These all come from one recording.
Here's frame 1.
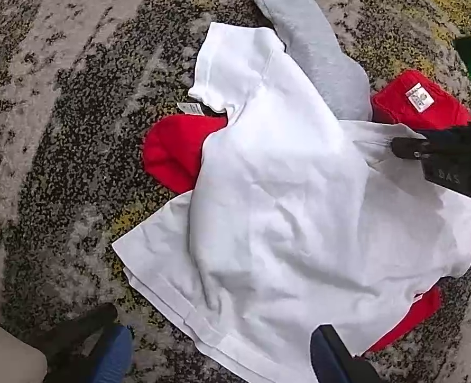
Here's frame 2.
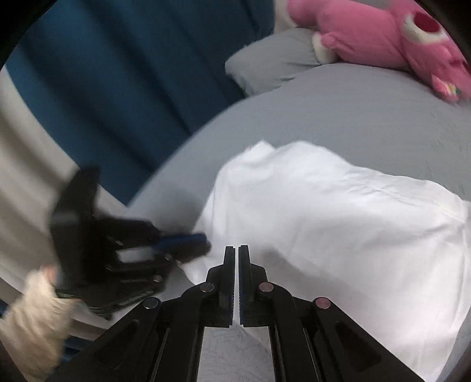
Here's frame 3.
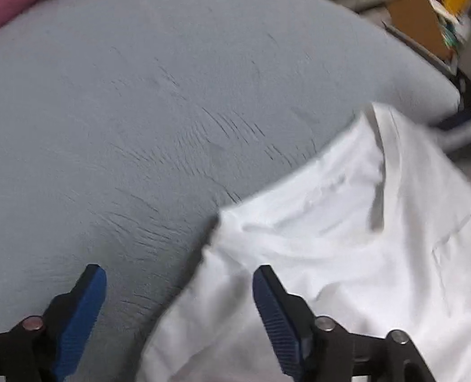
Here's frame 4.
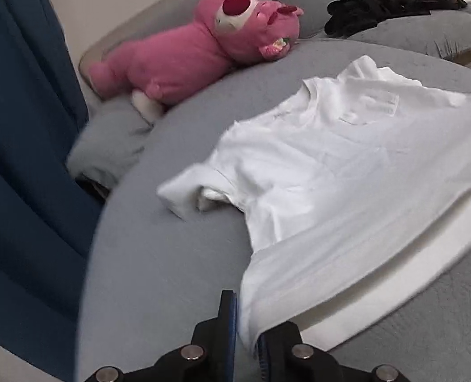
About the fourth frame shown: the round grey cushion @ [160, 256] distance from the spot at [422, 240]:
29.6 cm
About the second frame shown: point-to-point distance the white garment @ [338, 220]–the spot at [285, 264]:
5.6 cm
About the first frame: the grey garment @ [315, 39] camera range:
34.5 cm
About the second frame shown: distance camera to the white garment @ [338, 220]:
13.1 cm
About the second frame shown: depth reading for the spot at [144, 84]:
33.7 cm
